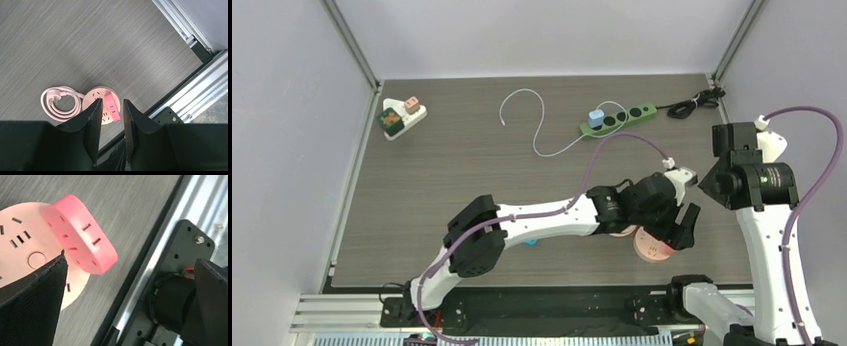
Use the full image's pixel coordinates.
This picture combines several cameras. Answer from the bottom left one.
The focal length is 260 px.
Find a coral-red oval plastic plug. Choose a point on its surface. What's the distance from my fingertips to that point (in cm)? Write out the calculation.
Where the fingertips would meet: pixel (133, 262), depth ≈ 14.9 cm
Coral-red oval plastic plug: pixel (80, 234), depth ≈ 18.1 cm
Forward = object depth - fingertip depth = 18.1 - 14.9 = 3.2 cm
Right of the fingertips ≈ -3.7 cm
Down from the fingertips ≈ -1.5 cm
Distance = sqrt(forward^2 + right^2 + down^2) = sqrt(3.2^2 + (-3.7)^2 + (-1.5)^2) = 5.1 cm
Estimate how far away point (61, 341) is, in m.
0.260
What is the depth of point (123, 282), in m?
0.299
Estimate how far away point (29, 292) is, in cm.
9.4
